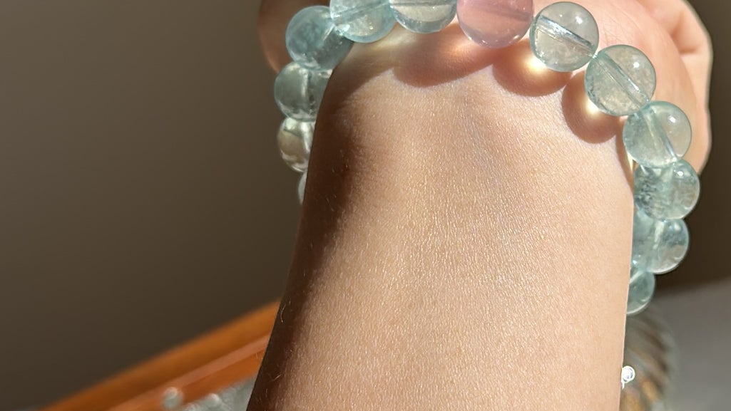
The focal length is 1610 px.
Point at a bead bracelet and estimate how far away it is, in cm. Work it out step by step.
Location: (499, 28)
Endpoints: (301, 11), (697, 179)
Apparent size = sqrt((697 - 301)**2 + (179 - 11)**2) = 430 px
True size ~ 6.9 cm
Depth = focal length * true size / apparent size = 1610 * 6.9 / 430 = 25.8 cm
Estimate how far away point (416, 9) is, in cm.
25.2
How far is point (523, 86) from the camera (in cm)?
25.0
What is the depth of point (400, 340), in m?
0.216
